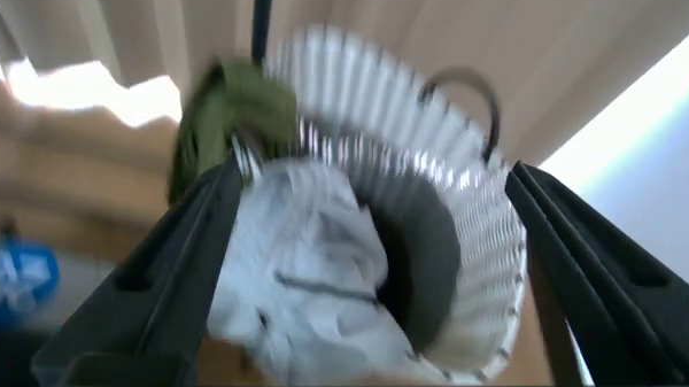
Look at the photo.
pixel (310, 120) vs pixel (480, 169) depth delta: 19 cm.
pixel (100, 17)/pixel (434, 240) closer to camera: Pixel (434, 240).
closest to lens, pixel (424, 303) or pixel (255, 299): Pixel (255, 299).
pixel (308, 257) depth from viewpoint: 34 cm.
